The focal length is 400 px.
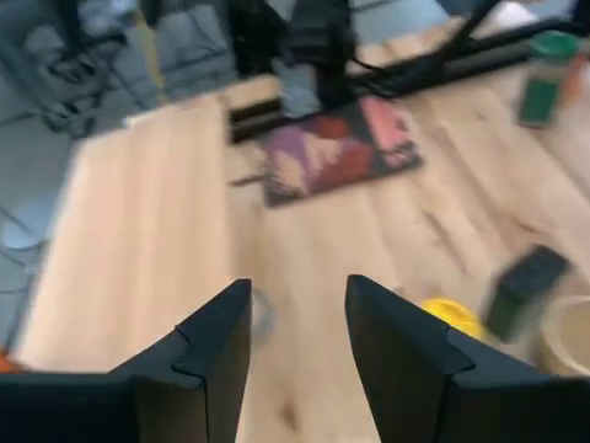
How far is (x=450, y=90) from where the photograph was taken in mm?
625

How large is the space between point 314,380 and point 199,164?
24.7 centimetres

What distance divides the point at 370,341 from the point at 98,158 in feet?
1.510

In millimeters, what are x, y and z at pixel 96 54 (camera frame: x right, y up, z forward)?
(-1517, 1272, 2934)

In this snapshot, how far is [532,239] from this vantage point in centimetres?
44.1

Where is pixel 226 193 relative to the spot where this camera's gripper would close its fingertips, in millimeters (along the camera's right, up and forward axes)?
(-67, 46, 263)

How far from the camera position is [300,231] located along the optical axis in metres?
0.513

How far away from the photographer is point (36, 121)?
2513mm

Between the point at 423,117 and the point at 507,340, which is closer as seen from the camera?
the point at 507,340

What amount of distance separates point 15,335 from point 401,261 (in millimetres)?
1603

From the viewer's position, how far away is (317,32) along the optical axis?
0.532 metres

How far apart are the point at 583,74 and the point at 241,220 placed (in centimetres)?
52.0

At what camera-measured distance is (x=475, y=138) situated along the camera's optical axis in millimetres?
551

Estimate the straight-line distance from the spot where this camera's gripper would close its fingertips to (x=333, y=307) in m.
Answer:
0.339

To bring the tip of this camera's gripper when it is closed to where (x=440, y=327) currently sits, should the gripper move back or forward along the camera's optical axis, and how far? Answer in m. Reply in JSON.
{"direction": "back", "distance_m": 0.035}

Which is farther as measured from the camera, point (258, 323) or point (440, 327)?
point (258, 323)

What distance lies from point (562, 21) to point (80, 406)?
2.627ft

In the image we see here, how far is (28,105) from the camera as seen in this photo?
227.9cm

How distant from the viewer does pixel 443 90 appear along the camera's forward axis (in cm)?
62.6

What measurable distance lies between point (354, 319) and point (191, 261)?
9.80 inches

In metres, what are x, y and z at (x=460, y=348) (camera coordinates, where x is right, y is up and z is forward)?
(0.027, -0.021, 0.067)

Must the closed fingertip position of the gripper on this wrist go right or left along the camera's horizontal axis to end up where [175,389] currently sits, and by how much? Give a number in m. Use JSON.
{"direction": "left", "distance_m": 0.017}

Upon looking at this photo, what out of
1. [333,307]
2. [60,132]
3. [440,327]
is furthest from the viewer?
[60,132]

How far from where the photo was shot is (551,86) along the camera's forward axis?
1.597ft

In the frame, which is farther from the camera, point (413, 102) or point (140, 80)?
point (140, 80)

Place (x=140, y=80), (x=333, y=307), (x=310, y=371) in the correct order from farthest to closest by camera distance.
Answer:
1. (x=140, y=80)
2. (x=333, y=307)
3. (x=310, y=371)

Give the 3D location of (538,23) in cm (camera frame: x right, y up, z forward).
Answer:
(38.0, 30.8, 64.7)
